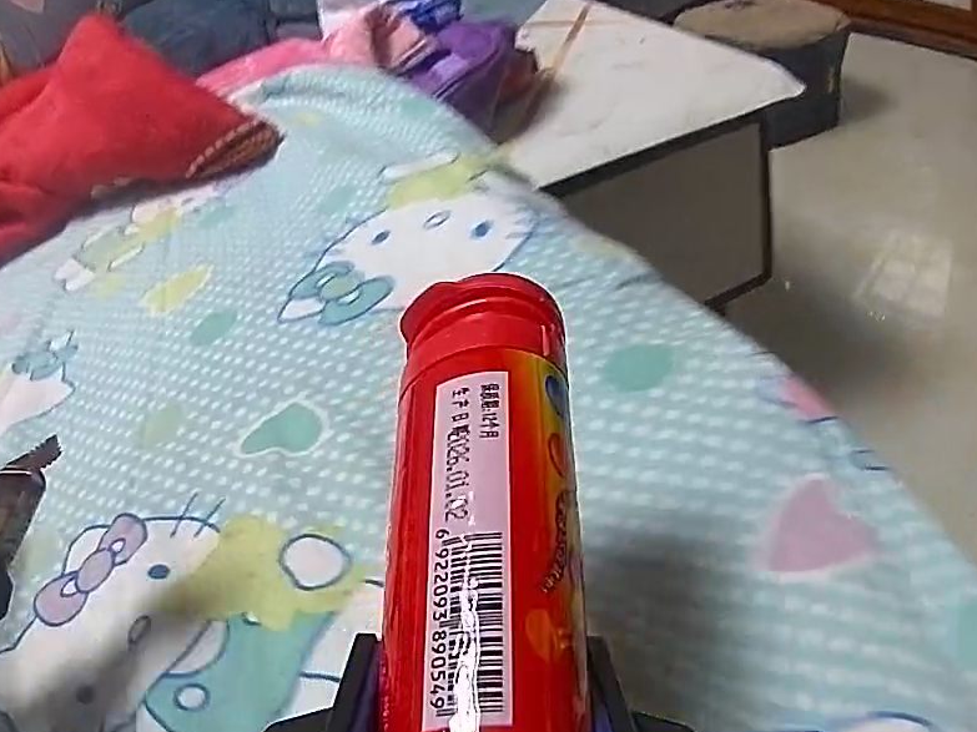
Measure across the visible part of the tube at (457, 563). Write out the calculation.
Real size ~ 2.8 cm
Edge pixels: (386, 563), (583, 563)
Size in the image = 583 - 386 = 197 px
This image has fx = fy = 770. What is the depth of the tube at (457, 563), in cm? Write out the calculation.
Distance from the camera = focal length * real size / size in the image = 770 * 2.8 / 197 = 10.9 cm
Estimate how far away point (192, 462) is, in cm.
23.9
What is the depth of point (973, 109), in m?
1.290
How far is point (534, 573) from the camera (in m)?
0.103
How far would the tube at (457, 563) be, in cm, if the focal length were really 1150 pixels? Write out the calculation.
Distance from the camera = focal length * real size / size in the image = 1150 * 2.8 / 197 = 16.3 cm
